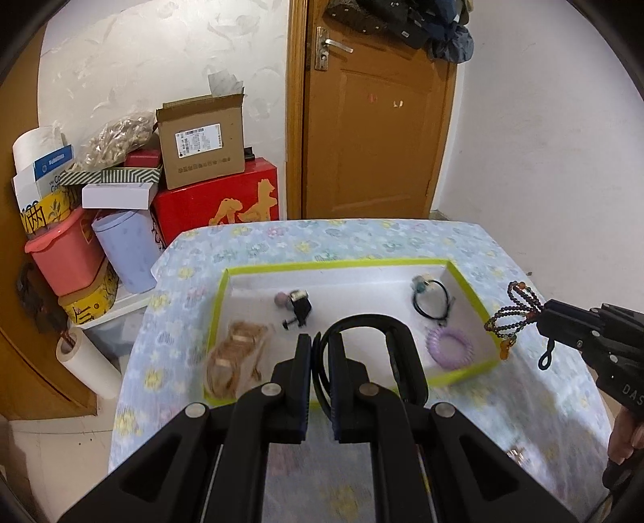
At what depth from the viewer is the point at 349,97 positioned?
760mm

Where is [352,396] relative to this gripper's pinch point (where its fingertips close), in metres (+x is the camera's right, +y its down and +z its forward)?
(0.012, 0.006, -0.054)

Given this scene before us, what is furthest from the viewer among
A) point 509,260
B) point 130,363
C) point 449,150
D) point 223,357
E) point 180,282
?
point 449,150

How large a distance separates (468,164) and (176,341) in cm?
150.3

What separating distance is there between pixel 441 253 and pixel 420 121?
0.987 metres

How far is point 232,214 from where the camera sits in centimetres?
73.8

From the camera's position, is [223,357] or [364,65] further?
[364,65]

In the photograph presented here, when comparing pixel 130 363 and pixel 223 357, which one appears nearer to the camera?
pixel 223 357

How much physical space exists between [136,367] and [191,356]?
0.067 metres

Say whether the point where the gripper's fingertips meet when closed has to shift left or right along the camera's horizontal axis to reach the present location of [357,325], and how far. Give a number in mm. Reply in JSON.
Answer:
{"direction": "right", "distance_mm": 21}

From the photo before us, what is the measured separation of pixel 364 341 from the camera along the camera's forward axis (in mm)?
234

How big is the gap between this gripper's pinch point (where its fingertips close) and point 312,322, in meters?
0.122

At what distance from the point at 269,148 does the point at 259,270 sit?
0.725 metres

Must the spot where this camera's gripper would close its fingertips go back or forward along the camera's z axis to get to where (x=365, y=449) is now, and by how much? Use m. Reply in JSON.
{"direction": "forward", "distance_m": 0.026}

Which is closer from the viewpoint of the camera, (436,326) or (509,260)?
(436,326)

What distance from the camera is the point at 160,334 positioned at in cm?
22.5

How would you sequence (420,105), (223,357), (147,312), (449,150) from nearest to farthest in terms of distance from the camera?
(223,357)
(147,312)
(420,105)
(449,150)

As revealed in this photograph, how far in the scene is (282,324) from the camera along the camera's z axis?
23.3cm

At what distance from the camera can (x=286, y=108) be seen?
2.414 ft

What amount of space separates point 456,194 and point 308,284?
1.380m

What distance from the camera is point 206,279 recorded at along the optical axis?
0.964 feet

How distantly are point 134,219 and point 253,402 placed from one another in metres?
0.661

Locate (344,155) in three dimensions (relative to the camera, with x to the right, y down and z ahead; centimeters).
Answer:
(10.5, -49.4, 92.2)

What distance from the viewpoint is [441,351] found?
0.718 feet

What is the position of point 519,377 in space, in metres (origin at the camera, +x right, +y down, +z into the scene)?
(0.227, 0.114, 0.192)

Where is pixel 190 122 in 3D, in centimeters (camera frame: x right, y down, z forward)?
(-34.5, -41.3, 50.7)

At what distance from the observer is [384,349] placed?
228mm
